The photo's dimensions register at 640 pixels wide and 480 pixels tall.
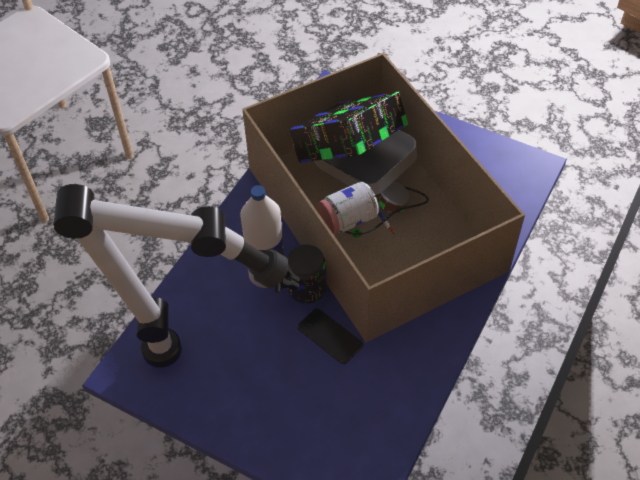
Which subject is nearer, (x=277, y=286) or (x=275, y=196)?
(x=277, y=286)

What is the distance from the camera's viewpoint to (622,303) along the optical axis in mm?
2854

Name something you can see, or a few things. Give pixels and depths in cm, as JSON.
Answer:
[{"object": "jar", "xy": [308, 272], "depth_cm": 202.9}]

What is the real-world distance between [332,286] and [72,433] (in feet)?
3.284

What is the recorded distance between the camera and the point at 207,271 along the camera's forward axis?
2187 mm

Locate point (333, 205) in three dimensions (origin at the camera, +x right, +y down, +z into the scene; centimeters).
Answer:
(3.0, -7.7, 204.0)

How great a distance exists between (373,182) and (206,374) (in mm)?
634

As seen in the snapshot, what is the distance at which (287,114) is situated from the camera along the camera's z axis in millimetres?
2290

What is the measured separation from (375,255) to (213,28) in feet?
5.846

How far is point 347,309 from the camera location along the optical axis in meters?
2.091

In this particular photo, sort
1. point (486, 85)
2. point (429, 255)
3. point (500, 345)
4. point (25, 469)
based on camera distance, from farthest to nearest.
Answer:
point (486, 85) > point (500, 345) > point (25, 469) > point (429, 255)

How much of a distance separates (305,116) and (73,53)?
978 mm

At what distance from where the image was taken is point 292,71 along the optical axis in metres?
3.492

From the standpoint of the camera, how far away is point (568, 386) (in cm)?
268.7

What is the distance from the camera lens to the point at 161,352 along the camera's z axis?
2.014 m

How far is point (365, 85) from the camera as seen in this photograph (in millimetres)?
2361

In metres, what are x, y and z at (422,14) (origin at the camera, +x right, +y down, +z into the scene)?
(0.415, -0.912, 3.676)

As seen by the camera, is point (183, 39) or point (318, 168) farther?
point (183, 39)
